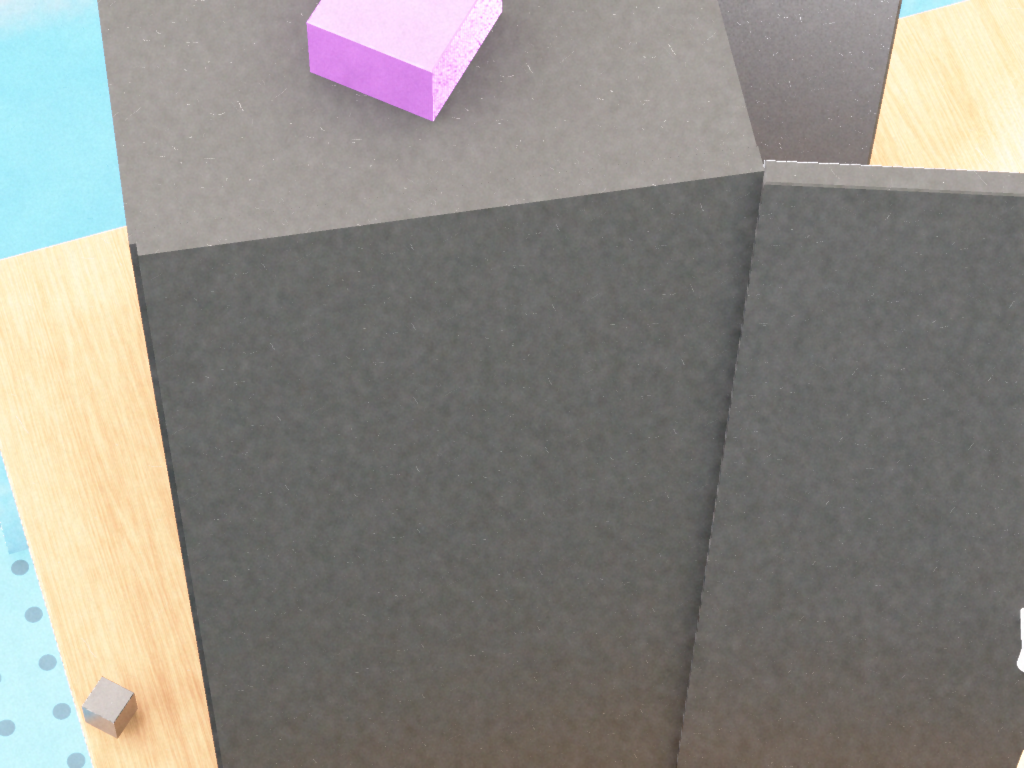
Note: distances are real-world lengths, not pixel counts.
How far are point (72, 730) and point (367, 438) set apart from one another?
1.366 m

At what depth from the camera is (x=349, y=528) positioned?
5.302ft

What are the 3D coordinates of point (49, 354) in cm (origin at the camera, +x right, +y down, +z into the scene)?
(-33.8, -2.2, 216.8)

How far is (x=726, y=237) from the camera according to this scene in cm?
143.5

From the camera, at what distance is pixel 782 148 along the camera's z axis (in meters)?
2.033

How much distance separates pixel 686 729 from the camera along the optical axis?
190.4 cm

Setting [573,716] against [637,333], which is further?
[573,716]

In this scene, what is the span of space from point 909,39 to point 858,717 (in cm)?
67.0

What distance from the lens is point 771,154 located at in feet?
6.704

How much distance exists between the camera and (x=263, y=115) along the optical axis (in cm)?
140.6

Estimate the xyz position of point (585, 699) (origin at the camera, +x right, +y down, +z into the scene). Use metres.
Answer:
(0.046, 0.197, 1.856)

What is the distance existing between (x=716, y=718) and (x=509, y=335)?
49.3cm

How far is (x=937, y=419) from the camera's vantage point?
156.3 centimetres

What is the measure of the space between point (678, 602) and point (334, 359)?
0.377m

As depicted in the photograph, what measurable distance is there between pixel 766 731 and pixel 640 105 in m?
0.613

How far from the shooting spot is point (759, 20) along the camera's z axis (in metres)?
1.930

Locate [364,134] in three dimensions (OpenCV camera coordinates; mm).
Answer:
(-70, -118, 1401)

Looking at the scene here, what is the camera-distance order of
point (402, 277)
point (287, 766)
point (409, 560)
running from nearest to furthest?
point (402, 277)
point (409, 560)
point (287, 766)

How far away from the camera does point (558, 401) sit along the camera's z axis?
1540mm

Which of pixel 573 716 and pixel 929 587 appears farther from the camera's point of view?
pixel 573 716

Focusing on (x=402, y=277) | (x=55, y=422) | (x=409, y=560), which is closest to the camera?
(x=402, y=277)

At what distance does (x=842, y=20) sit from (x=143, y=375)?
0.591m
